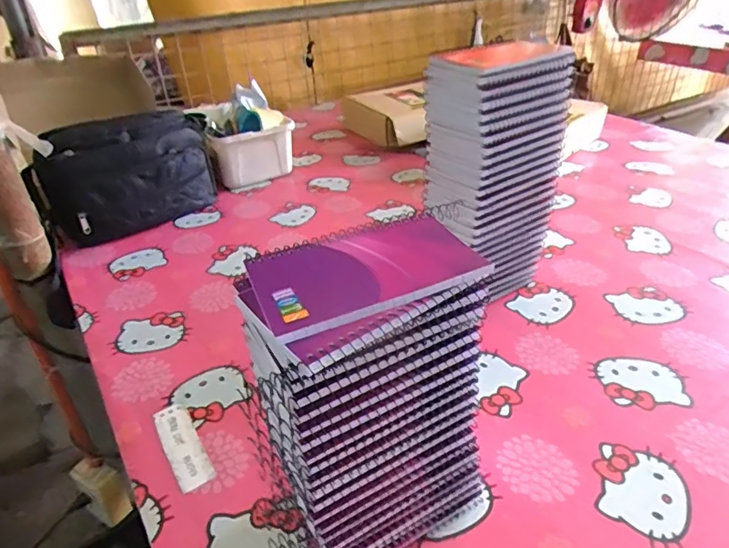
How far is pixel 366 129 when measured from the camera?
1.123 metres

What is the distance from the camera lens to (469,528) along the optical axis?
0.415 metres

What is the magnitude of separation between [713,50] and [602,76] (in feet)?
1.216

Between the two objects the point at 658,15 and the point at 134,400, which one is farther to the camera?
the point at 658,15

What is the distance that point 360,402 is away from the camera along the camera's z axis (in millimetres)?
306

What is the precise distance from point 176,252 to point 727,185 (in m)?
0.935

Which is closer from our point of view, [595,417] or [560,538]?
[560,538]

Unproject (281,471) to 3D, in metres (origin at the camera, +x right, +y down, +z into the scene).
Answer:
(-0.048, 0.114, 0.301)

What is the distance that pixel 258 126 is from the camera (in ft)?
3.254

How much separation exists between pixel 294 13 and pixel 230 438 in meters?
1.247

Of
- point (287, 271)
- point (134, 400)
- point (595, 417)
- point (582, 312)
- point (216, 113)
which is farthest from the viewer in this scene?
point (216, 113)

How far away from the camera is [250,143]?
3.112ft

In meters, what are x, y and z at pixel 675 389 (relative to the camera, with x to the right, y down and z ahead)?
(0.313, 0.116, 0.523)

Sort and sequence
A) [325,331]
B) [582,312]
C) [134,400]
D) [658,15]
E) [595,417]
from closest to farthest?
[325,331] < [595,417] < [134,400] < [582,312] < [658,15]

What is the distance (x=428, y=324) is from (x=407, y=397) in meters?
0.055

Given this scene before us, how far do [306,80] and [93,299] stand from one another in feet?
3.299

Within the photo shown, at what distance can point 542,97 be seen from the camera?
53.9 cm

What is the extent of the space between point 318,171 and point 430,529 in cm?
77.0

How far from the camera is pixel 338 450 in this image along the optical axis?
0.316 metres

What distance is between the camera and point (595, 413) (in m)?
0.501

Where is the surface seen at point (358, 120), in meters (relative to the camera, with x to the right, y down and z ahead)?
(-0.012, -0.337, 1.143)

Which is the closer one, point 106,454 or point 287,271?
point 287,271

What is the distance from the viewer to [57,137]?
0.743m
